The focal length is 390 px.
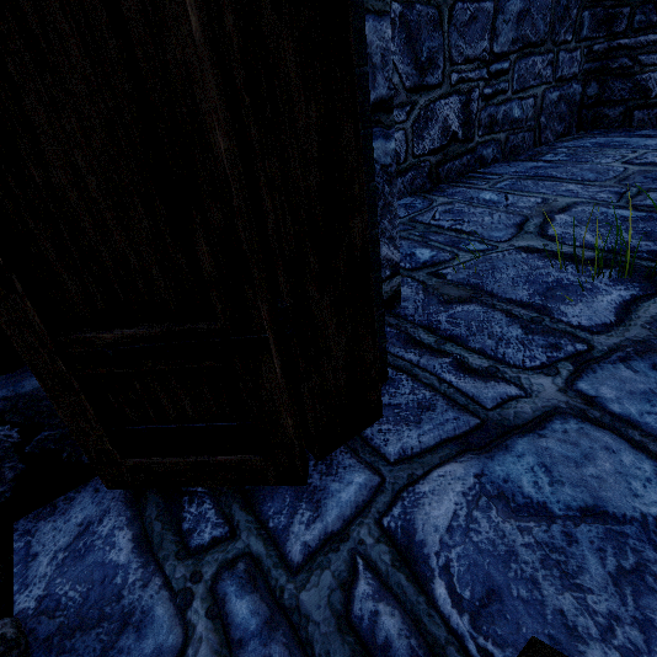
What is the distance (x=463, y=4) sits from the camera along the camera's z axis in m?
3.85

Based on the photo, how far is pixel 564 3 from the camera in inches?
188

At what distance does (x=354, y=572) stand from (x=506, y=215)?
3274 mm

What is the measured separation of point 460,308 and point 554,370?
665 mm

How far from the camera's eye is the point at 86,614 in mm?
1247

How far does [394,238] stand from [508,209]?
6.67ft

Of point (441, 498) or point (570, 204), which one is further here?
point (570, 204)

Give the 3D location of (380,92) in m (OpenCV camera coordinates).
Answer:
(0.24, -1.11, 1.79)

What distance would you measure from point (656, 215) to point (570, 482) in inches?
112

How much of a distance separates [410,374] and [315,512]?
2.68 feet

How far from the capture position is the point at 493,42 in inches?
170

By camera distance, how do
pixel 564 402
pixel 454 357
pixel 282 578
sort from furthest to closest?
pixel 454 357
pixel 564 402
pixel 282 578

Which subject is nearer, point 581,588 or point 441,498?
point 581,588

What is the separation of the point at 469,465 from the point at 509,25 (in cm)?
512

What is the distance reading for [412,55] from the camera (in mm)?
3726

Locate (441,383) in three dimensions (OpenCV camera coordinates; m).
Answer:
(0.53, 0.25, 1.90)

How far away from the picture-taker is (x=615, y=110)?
19.2 feet

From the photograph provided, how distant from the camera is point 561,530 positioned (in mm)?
1297

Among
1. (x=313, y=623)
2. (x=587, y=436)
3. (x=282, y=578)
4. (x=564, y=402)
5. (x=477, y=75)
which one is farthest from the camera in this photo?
(x=477, y=75)

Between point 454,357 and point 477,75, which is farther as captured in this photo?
point 477,75

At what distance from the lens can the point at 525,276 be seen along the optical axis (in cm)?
262

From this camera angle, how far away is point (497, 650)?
108cm

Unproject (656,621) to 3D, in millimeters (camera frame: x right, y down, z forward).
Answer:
(835, 744, 1091)
